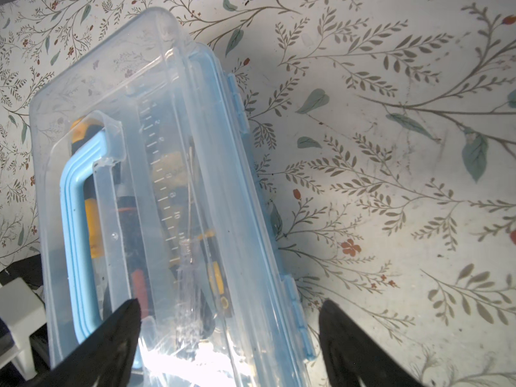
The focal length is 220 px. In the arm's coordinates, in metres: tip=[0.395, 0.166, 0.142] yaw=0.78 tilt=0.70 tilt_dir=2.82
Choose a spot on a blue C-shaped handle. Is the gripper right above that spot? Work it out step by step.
Blue C-shaped handle: at (78, 168)
Spot straight below the gripper: (274, 262)
Error right in the image ≈ -0.110 m
Error up in the image ≈ 0.071 m
Image right, in the arm's axes = (cos(yaw), sin(yaw)) = (cos(0.78), sin(0.78)) = (0.711, 0.703)
Image up, in the arm's axes = (-sin(yaw), cos(yaw)) = (-0.703, 0.711)
Move = error right × image right + error up × image up = -0.110 × (0.711, 0.703) + 0.071 × (-0.703, 0.711) = (-0.128, -0.027) m
Target = tip + move = (0.395, 0.166) + (-0.128, -0.027) = (0.267, 0.139) m
Distance to move = √((-0.128)² + (-0.027)²) = 0.131 m
Lined up (within 0.02 m)? 0.131 ≥ 0.02, so no
